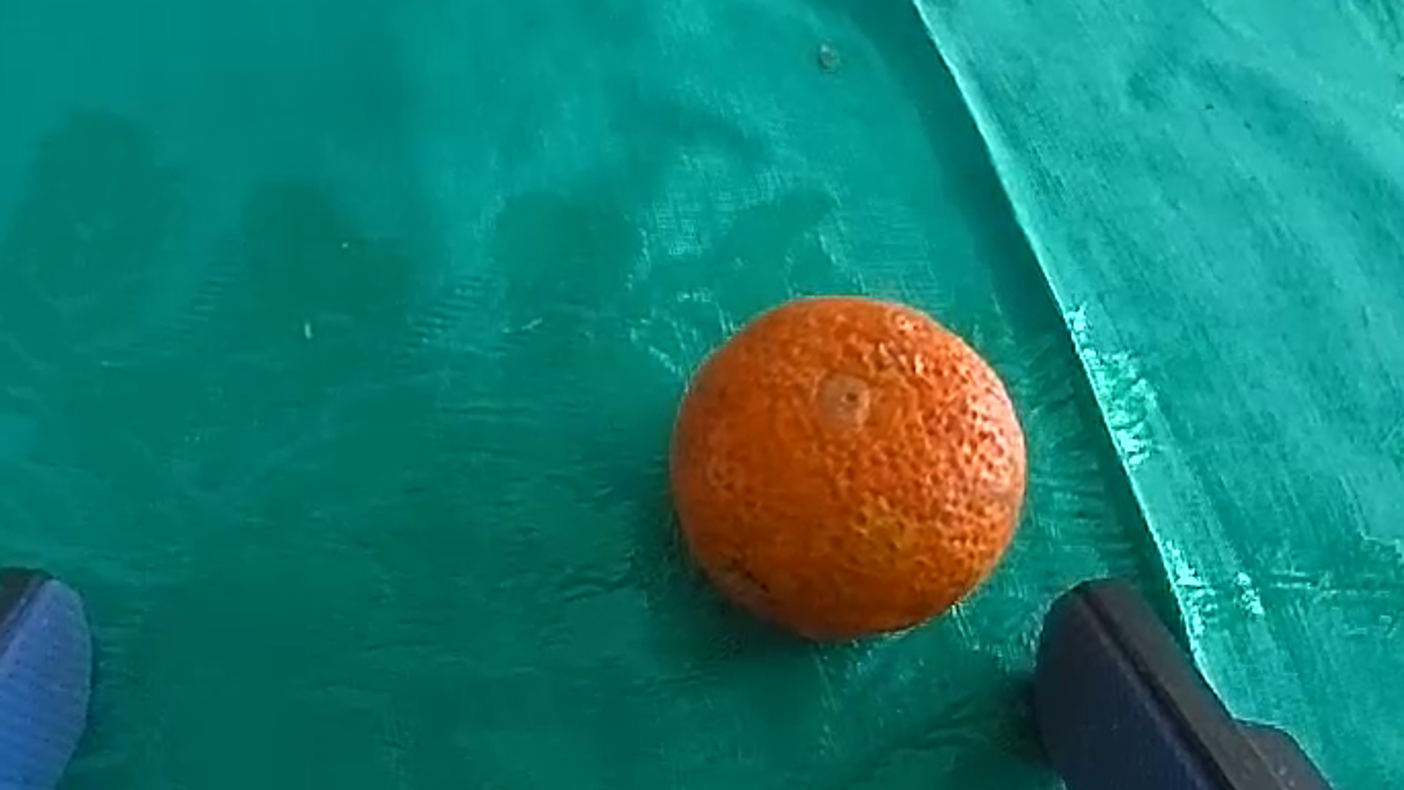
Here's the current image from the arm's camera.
7.2 cm wide hole, the orange seen at (848, 460) pass or not
Answer yes or no.
Yes
What is the depth value of the orange seen at (848, 460) (cm)?
10.2
